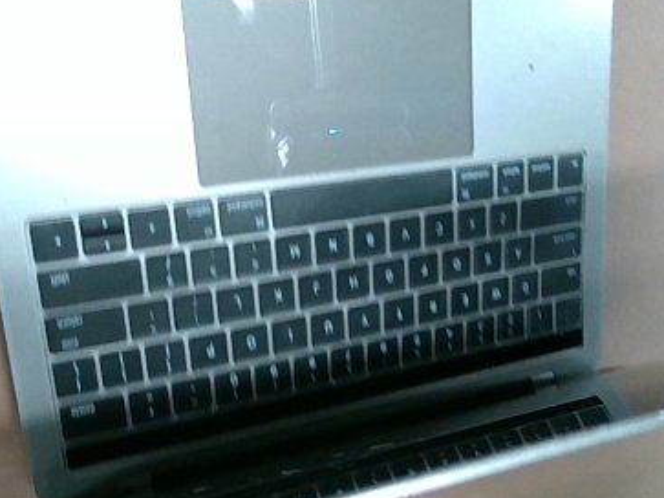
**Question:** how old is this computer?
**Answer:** I can't tell its age from a photo.

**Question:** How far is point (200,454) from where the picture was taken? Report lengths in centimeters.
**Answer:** 30.0 cm

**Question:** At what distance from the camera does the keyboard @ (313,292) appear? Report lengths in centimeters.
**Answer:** 31.6 cm

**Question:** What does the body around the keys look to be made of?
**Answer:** Silver metal, probably aluminum

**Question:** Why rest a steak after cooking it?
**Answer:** Resting lets the juices settle and thicken so less runs out when you cut it.

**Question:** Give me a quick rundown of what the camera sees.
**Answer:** An open silver laptop with black keys fills most of the view, and it appears upside down. Its trackpad is at the top of the image, and the screen edge is at the bottom right. The surface around it looks pinkish-tan.

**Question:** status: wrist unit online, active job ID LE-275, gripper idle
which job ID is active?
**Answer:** LE-275

